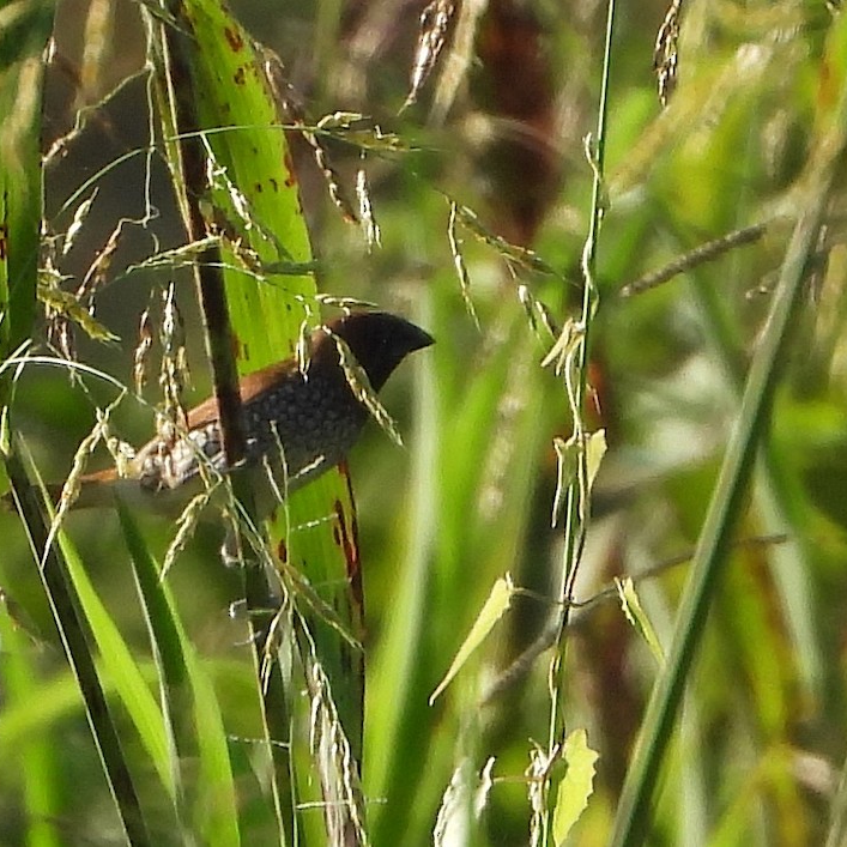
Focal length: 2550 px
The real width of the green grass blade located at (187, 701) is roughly 1.3 cm.
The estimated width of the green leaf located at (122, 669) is 1.0 cm.
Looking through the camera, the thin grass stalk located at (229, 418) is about 62.3 cm away.
